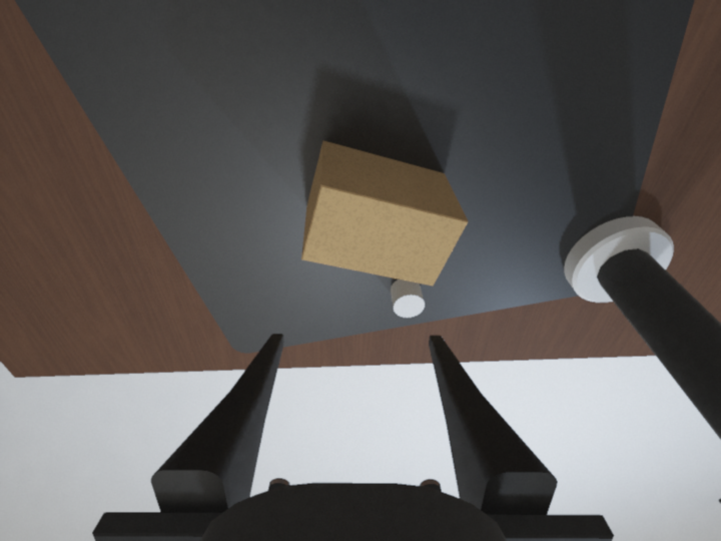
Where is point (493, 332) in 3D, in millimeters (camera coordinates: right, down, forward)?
(150, 70, 446)

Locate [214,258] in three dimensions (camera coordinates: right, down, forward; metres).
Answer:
(-0.133, -0.010, 0.360)

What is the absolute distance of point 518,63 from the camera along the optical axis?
270 mm

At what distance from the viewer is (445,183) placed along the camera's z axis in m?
0.302

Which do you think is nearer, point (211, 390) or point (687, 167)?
point (687, 167)

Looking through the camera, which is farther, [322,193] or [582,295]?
[582,295]

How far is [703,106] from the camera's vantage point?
0.297m

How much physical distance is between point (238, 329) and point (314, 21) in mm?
295

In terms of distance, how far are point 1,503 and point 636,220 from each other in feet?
9.697

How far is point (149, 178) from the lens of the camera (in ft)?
1.011

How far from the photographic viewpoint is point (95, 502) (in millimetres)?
2085

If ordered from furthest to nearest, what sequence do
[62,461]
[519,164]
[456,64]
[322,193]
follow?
[62,461] → [519,164] → [456,64] → [322,193]

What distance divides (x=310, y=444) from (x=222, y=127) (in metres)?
1.792

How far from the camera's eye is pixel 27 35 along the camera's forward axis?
246 millimetres

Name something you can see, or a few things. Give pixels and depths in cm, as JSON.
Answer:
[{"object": "box", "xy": [381, 215], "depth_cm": 25.6}, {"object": "cap", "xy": [407, 298], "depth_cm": 36.9}]

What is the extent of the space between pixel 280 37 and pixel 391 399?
5.073 ft

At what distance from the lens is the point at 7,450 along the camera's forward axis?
1715 mm

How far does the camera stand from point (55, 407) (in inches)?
60.52
